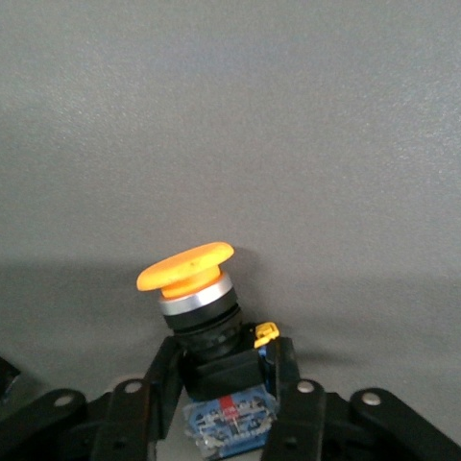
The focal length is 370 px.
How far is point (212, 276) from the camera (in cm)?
14.6
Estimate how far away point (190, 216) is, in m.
0.165
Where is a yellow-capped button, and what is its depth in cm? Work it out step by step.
Pixel: (182, 274)
Edge pixels: (141, 290), (229, 256)
Size in the image = sqrt((229 - 141)^2 + (290 - 256)^2) = 94 px
Physical size ≈ 3.8 cm
Distance = focal length * physical size / size in the image = 370 * 3.8 / 94 = 15.0 cm
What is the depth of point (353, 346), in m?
0.166
